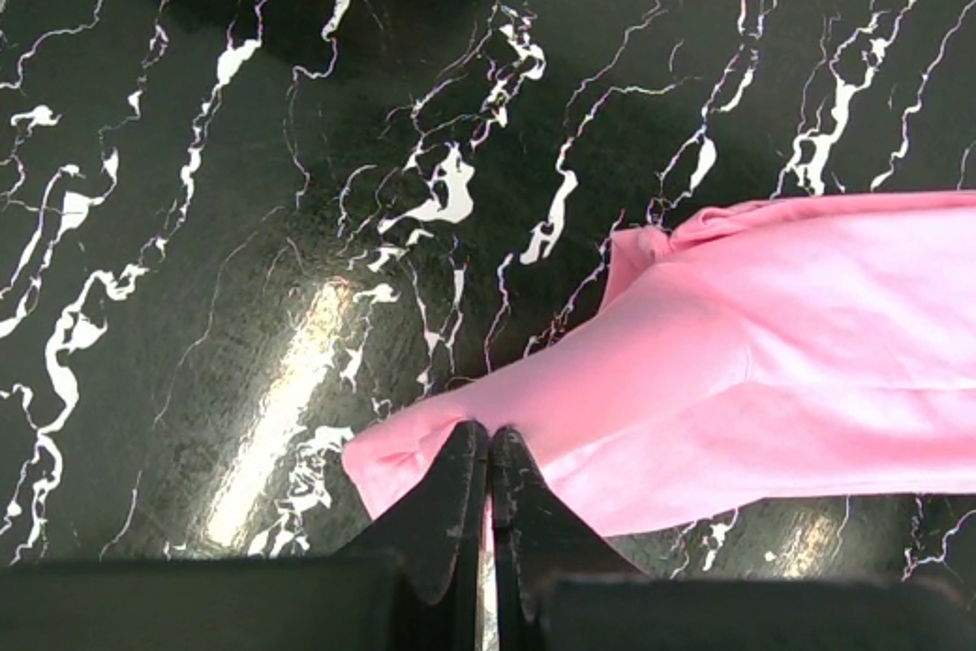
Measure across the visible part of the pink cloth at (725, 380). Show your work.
True size ≈ 14.5 cm
Edge pixels: (708, 209), (739, 504)
Apparent size = √((739 - 708)² + (504 - 209)²) = 297 px
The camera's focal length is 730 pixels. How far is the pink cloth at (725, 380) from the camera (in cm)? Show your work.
Depth = focal length · true size / apparent size = 730 · 14.5 / 297 = 35.6 cm
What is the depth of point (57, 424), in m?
0.369
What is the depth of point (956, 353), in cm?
36.3
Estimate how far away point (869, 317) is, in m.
0.352
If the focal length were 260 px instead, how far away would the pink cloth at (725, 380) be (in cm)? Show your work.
Depth = focal length · true size / apparent size = 260 · 14.5 / 297 = 12.7 cm
